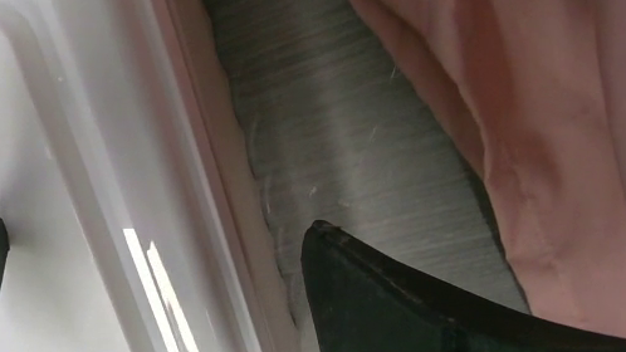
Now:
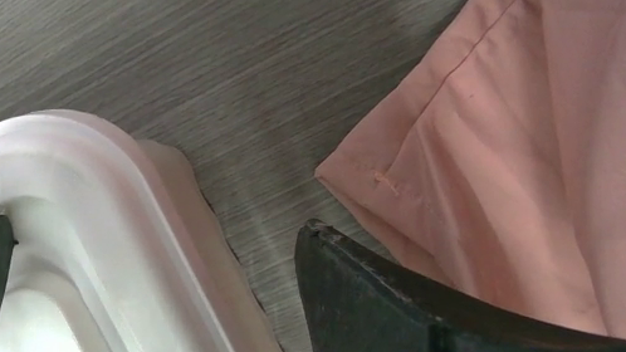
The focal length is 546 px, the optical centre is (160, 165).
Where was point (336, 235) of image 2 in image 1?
on the gripper
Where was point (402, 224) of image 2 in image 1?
[398, 2]
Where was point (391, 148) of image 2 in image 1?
out of view
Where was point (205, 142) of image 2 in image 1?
out of view
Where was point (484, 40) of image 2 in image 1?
out of view
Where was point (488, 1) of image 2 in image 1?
out of view
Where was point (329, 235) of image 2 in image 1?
on the gripper
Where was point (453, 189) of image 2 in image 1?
out of view
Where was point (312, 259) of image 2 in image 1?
on the gripper
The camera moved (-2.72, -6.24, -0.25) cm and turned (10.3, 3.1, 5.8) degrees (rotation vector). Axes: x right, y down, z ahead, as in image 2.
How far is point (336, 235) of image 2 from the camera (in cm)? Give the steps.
Match in image 1: it moves with the camera, so can't triangulate
Depth ≈ 12.7 cm
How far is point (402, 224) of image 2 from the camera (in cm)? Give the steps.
Match in image 1: (398, 2)
Lens distortion: small
With the camera's turn undone = (398, 2) rotated by (-10.3, -3.1, -5.8) degrees = (343, 86)
Disparity in y = 86 - 224 = -138 px
Pixels from centre = 86 - 165 = -79 px
Depth = (focal length · move down - pixels from centre · move ahead) / disparity = (546 · (-6.24) - (-79) · (-0.25)) / (-138) = (-3407.04 - 19.75) / (-138) = -3426.79 / (-138) = 24.8 cm
